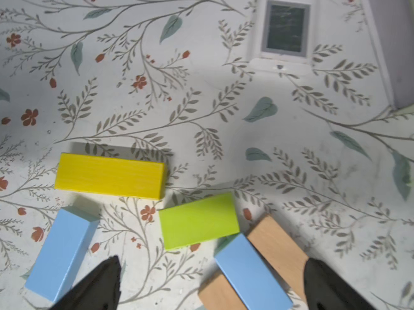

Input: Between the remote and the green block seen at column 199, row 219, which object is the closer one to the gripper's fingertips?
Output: green block
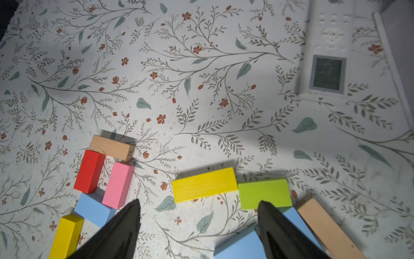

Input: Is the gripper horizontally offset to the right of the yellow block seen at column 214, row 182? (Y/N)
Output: N
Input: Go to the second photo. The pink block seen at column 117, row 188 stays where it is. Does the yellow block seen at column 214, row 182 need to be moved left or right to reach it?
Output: left
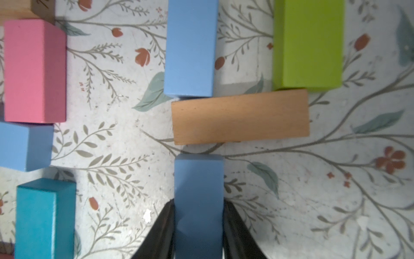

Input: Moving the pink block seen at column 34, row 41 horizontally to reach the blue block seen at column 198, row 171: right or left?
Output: right
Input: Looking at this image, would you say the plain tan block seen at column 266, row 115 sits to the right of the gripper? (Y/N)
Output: Y
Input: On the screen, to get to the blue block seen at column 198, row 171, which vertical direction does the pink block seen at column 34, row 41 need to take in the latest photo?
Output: down
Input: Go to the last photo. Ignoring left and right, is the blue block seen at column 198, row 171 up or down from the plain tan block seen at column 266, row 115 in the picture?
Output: down
